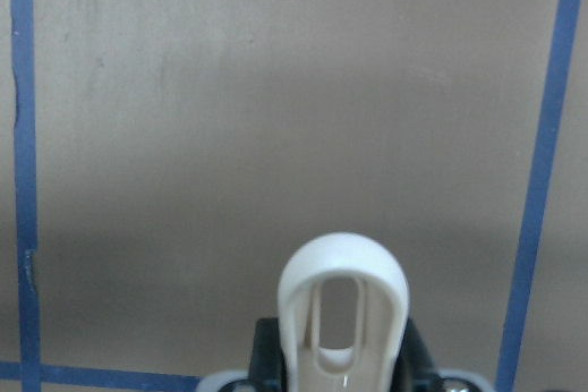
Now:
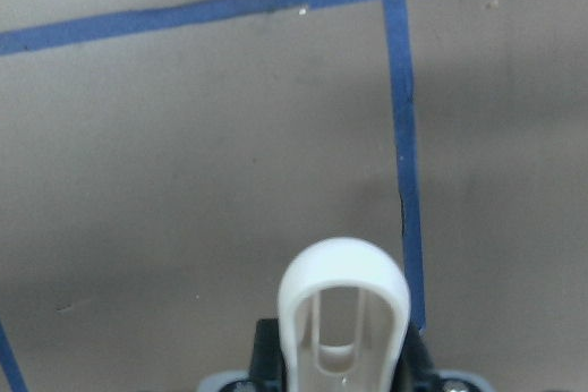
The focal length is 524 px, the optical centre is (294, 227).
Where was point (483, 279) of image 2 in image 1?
[115, 205]
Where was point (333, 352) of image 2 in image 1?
moved
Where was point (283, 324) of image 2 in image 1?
moved
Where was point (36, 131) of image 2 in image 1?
out of view
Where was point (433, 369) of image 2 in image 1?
on the gripper
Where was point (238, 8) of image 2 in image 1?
out of view
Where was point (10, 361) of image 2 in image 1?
out of view
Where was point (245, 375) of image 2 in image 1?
on the gripper
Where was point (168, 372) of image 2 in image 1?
out of view
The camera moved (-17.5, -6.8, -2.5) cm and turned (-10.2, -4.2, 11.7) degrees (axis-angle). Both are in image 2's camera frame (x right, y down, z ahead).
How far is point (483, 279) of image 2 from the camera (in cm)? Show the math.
In image 1: (115, 205)
Lens distortion: small
Corrected for the turn = (115, 205) rotated by (10.2, 4.2, -11.7) degrees = (144, 145)
Disparity in x = 144 − 483 = -339 px
Pixels from centre = 144 − 294 = -150 px
Depth = (focal length × move right − pixels from centre × move ahead) ÷ disparity = (524 × (-17.5) − (-150) × (-2.5)) ÷ (-339) = (-9170 − 375) ÷ (-339) = -9545 ÷ (-339) = 28.2 cm
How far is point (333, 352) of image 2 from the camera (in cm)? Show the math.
In image 1: it moved, so can't triangulate
Estimated depth ≈ 16.0 cm
